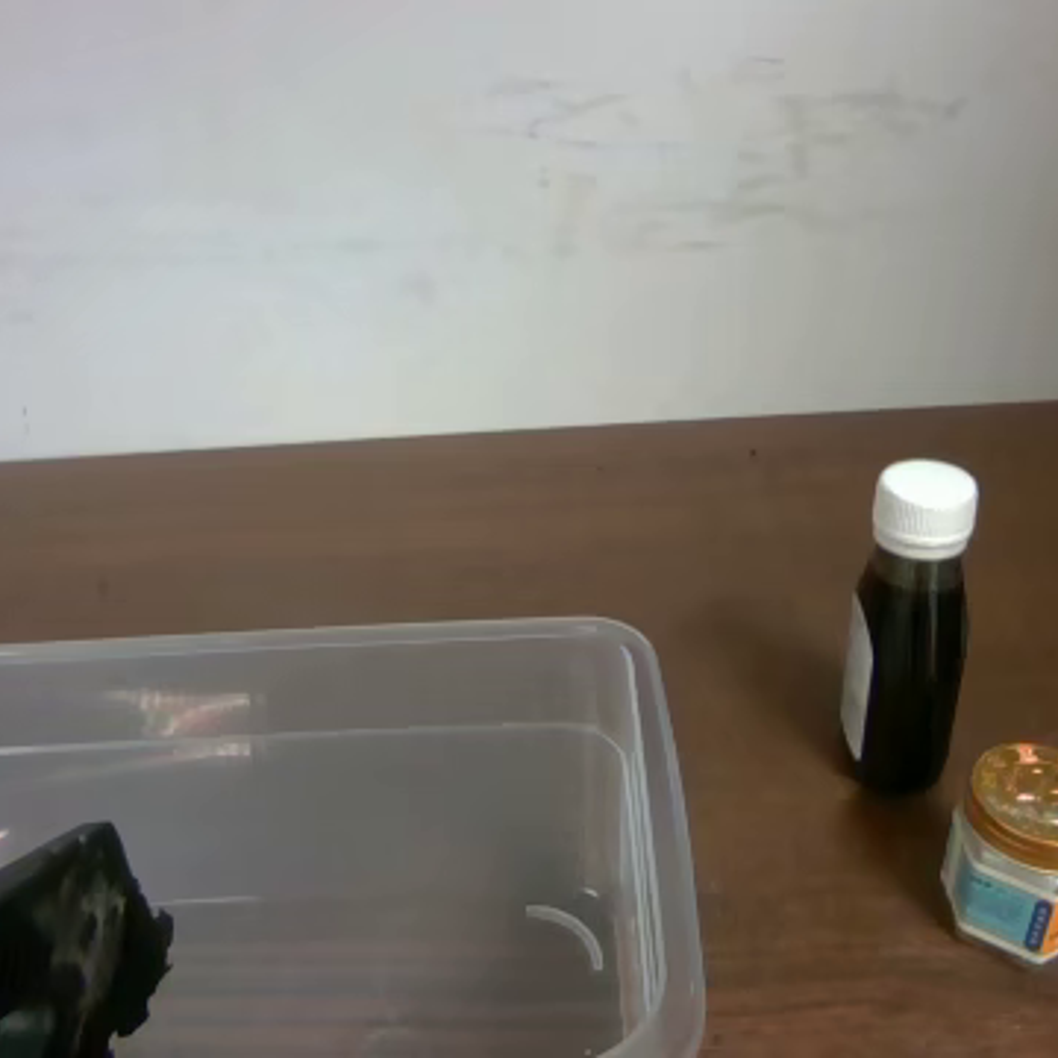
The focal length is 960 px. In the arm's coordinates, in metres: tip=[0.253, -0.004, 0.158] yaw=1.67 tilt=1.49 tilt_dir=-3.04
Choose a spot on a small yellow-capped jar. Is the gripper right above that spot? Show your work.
Small yellow-capped jar: pixel (1030, 868)
Going straight down, the gripper lands: below the picture
Error right in the picture ≈ 0.114 m
Error up in the picture ≈ 0.114 m
Picture right, in the arm's axes = (cos(yaw), sin(yaw)) = (cos(1.67), sin(1.67)) = (-0.099, 0.995)
Picture up, in the arm's axes = (-sin(yaw), cos(yaw)) = (-0.995, -0.099)
Move = error right · picture right + error up · picture up = 0.114 · (-0.099, 0.995) + 0.114 · (-0.995, -0.099) = (-0.125, 0.102) m
New position = tip + move = (0.253, -0.004) + (-0.125, 0.102) = (0.128, 0.098) m
Distance to move = √((-0.125)² + 0.102²) = 0.161 m
Lined up (within 0.02 m)? 0.161 ≥ 0.02, so no
